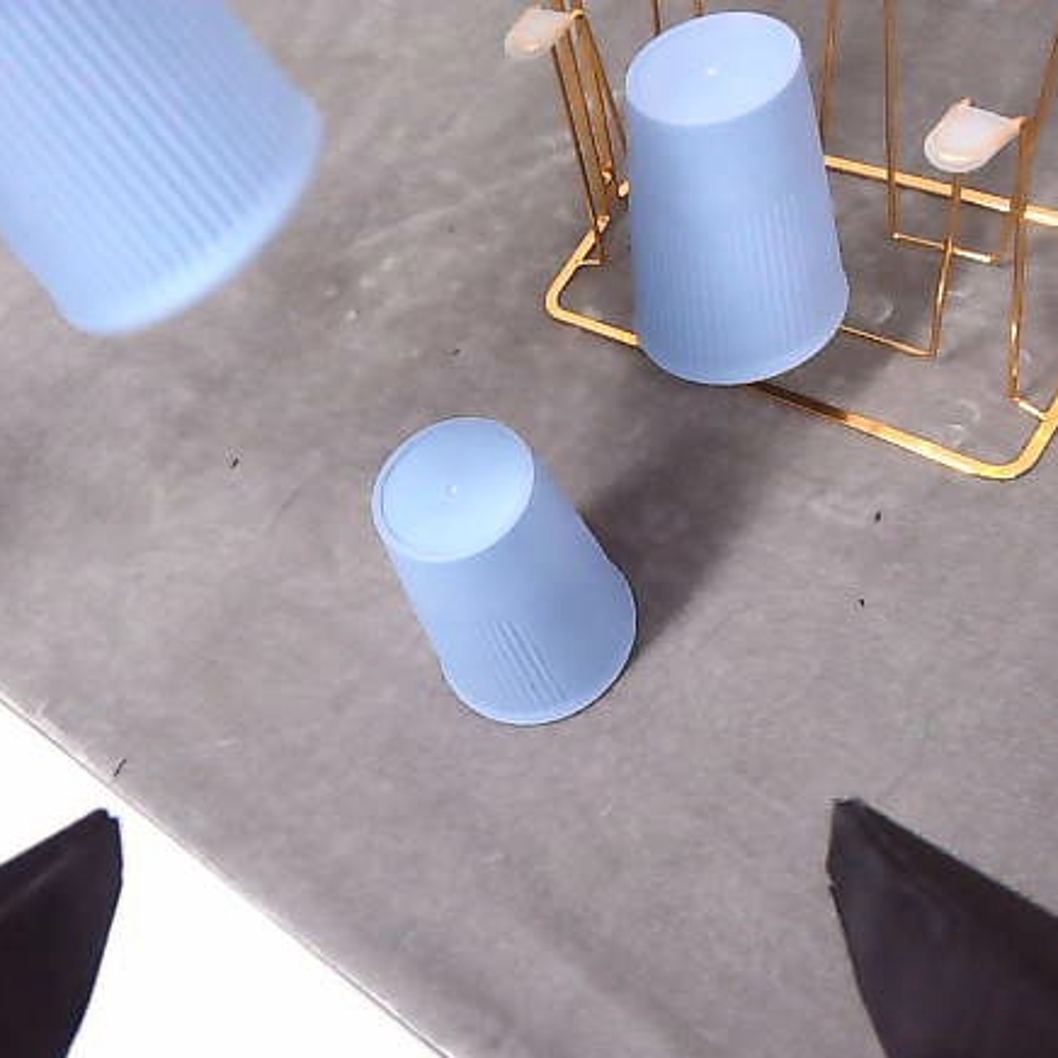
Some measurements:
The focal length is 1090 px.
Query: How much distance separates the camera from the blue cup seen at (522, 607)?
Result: 36.8 cm
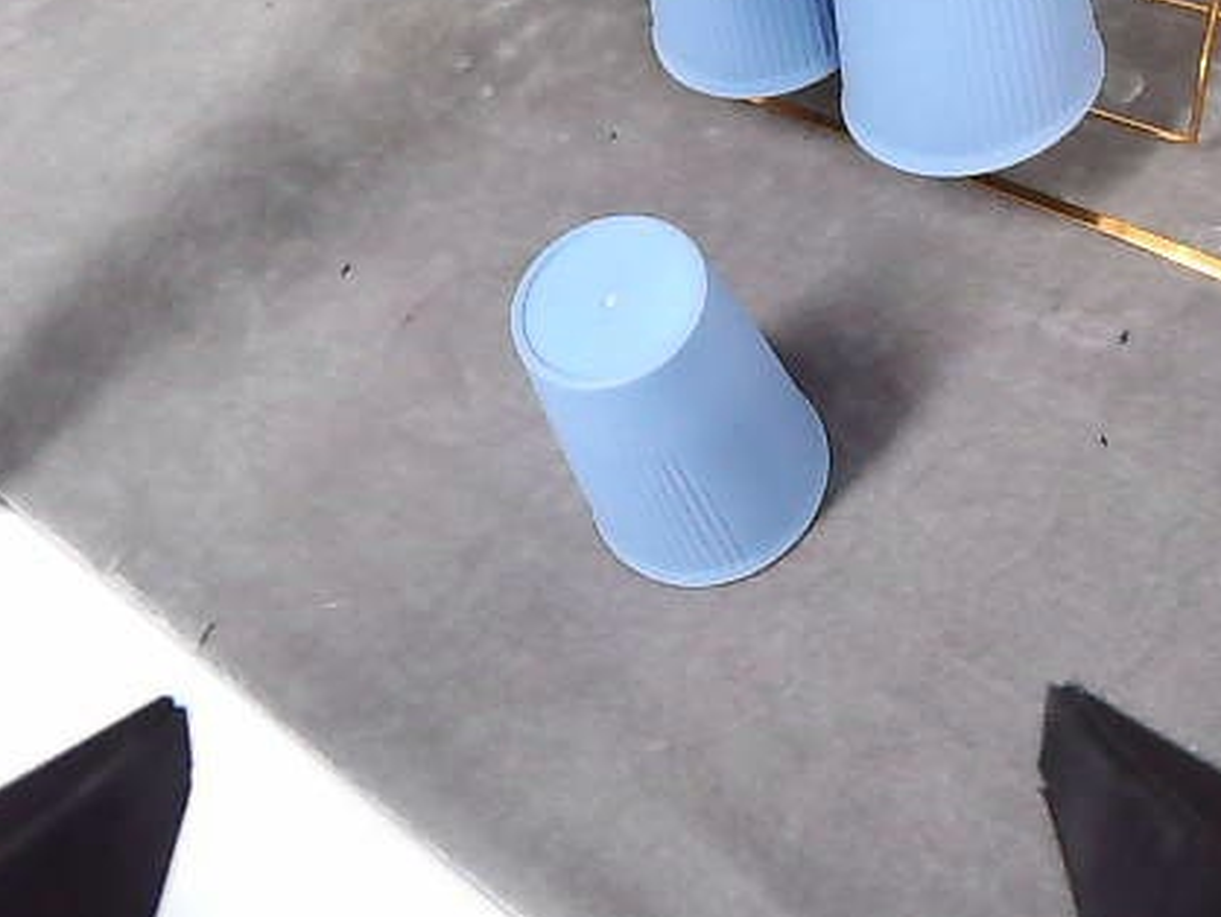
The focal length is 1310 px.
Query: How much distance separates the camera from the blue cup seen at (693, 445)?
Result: 36.6 cm
